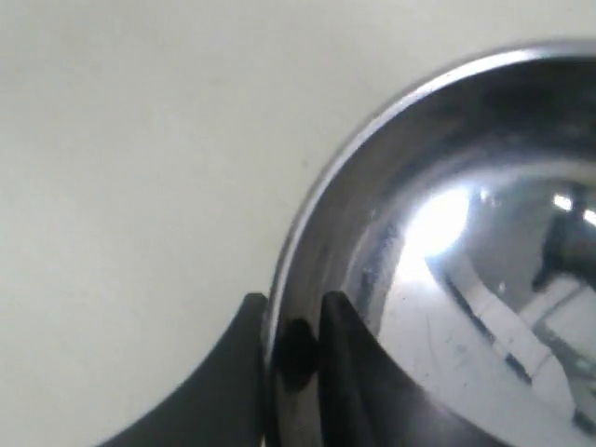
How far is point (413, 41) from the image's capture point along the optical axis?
180mm

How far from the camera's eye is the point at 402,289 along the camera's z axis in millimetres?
143

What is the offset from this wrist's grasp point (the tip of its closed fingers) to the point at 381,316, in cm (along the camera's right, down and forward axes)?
(2.6, 0.2, 2.1)

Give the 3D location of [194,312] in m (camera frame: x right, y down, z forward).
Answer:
(-0.035, 0.037, 0.157)

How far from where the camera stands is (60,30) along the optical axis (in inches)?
7.63

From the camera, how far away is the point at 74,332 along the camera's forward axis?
0.157m

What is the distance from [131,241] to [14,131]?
2.69 inches

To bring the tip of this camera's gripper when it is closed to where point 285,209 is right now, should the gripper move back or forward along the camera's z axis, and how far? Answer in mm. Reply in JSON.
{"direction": "forward", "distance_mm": 44}

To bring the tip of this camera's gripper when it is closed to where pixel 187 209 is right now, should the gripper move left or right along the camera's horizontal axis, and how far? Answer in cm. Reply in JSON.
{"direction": "left", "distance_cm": 3.9}

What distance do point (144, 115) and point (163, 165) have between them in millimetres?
23

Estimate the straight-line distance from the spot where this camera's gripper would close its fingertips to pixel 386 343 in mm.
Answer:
36

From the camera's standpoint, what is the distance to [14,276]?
164 mm

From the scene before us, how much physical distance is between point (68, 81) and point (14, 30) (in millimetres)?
38

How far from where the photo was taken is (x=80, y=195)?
17.2 cm

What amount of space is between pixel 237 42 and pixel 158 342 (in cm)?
11.8

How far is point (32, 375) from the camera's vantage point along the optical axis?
15.3 centimetres

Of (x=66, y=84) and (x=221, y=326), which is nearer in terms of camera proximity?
(x=221, y=326)

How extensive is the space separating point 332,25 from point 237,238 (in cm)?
9.3

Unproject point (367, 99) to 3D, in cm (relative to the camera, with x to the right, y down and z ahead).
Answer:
(2.7, -4.0, 17.4)

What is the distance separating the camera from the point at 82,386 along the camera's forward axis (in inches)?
5.95

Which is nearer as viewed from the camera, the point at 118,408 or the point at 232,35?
the point at 118,408

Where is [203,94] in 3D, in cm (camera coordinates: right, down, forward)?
(-3.6, -4.3, 18.0)

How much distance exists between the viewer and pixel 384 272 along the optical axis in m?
0.142

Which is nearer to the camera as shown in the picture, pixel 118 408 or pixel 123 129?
pixel 118 408
